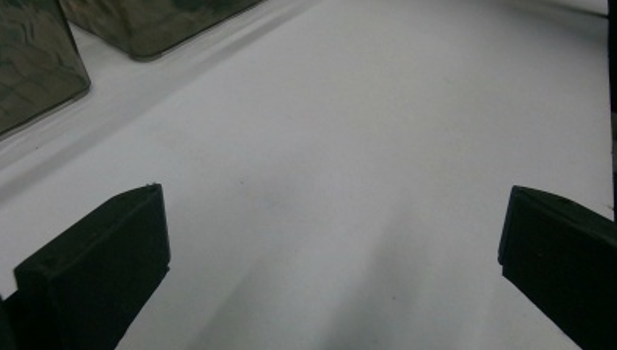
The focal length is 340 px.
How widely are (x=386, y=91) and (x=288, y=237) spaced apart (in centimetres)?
12.5

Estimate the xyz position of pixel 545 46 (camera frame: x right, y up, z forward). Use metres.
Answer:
(0.205, 0.112, 0.296)

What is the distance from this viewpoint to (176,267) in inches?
4.92

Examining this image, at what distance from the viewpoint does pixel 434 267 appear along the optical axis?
0.14m

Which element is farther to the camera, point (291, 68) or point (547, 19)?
point (547, 19)

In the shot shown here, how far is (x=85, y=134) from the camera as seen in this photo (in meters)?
0.16

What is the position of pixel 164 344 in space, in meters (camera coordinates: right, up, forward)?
(-0.047, -0.055, 0.109)

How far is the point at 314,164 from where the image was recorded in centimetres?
16.8

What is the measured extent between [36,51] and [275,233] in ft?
0.42

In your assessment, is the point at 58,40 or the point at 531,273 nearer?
the point at 531,273

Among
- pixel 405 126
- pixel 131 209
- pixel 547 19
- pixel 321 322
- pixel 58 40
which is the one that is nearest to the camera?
pixel 131 209

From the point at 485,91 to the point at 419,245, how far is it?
14.4 centimetres

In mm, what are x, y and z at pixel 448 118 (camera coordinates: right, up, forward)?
(85, 35, 209)

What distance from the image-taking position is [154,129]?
0.17 metres

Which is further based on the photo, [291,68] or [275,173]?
[291,68]

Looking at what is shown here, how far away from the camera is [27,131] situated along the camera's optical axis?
153 millimetres

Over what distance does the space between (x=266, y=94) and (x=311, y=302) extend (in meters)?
0.12

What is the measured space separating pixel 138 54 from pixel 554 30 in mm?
358

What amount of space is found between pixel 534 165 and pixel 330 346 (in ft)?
0.51

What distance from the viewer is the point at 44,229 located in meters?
0.13

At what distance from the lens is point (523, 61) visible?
0.27m

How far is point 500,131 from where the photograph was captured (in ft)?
0.69

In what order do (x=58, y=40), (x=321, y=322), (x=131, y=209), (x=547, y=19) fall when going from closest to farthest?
(x=131, y=209), (x=321, y=322), (x=58, y=40), (x=547, y=19)
